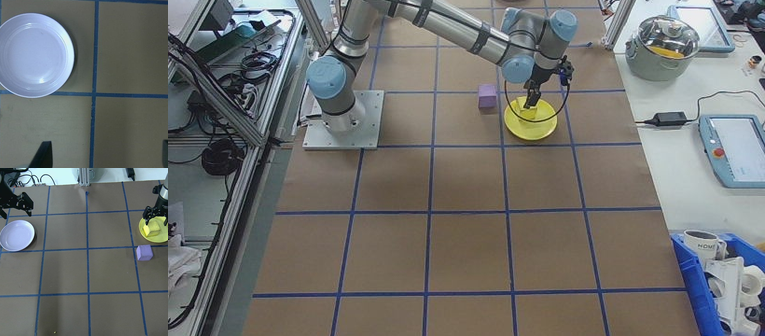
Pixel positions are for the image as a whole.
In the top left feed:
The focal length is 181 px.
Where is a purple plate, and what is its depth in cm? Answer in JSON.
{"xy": [31, 54], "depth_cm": 45.0}
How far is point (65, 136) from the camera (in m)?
0.46
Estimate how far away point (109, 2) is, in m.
0.46
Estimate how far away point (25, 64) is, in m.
0.45
